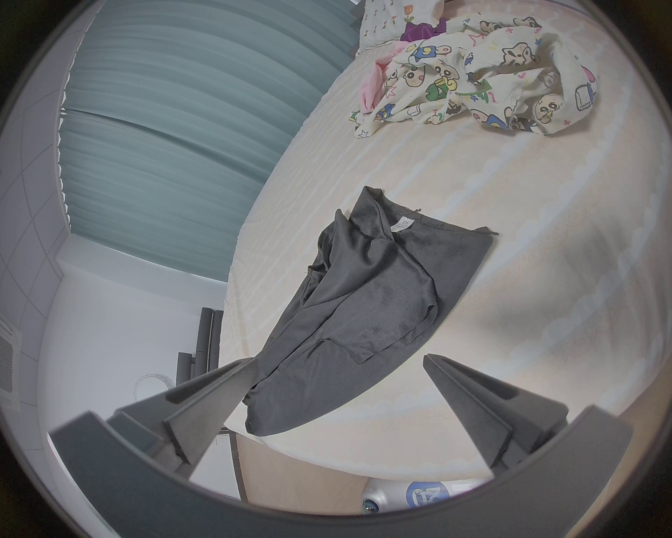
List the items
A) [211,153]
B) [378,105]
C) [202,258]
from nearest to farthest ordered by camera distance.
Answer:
[378,105] → [211,153] → [202,258]

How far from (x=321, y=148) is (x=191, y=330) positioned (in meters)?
2.477

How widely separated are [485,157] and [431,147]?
8.1 cm

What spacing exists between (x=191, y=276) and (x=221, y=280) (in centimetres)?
44.2

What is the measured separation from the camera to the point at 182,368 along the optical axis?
57.12 inches

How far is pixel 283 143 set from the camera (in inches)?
49.98

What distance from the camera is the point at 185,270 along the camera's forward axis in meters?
2.055

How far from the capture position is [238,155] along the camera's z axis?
124.1 centimetres

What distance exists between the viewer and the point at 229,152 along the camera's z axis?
1201 mm

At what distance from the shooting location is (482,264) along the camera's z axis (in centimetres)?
13.2

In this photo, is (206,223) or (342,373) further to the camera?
(206,223)

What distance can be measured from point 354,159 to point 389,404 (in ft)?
1.352

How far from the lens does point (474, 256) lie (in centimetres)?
12.9

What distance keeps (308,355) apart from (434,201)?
0.281m

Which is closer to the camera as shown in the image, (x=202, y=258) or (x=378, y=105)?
(x=378, y=105)

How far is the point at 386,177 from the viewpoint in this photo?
0.257 meters

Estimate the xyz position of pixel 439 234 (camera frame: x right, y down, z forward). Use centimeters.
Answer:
(9.9, -3.3, 15.7)

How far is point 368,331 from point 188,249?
8.069 feet

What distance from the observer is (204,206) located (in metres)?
1.504

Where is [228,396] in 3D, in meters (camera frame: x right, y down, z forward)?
(-0.046, 0.055, 0.061)

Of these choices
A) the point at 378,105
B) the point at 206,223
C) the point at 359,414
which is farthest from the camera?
the point at 206,223

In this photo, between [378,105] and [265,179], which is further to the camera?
[265,179]

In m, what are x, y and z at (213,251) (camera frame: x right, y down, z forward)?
(-1.505, -0.215, 1.970)
